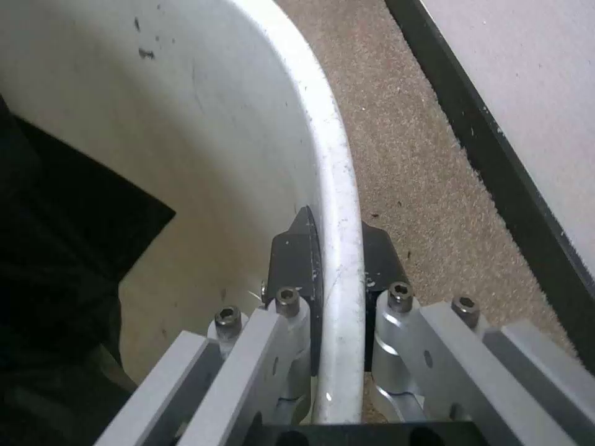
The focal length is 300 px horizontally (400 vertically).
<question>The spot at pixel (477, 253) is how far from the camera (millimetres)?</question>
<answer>Roughly 363 millimetres from the viewpoint.</answer>
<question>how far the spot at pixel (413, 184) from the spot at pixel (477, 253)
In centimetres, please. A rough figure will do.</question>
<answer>About 10 centimetres, straight-line.</answer>
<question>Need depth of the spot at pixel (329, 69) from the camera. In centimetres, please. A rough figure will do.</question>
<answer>It's about 50 centimetres away.</answer>
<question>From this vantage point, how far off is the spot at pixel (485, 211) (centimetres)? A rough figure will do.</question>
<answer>It's roughly 38 centimetres from the lens.</answer>
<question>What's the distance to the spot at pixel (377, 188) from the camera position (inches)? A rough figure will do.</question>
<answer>The spot at pixel (377, 188) sits about 16 inches away.</answer>
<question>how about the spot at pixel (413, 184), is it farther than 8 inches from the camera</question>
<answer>yes</answer>
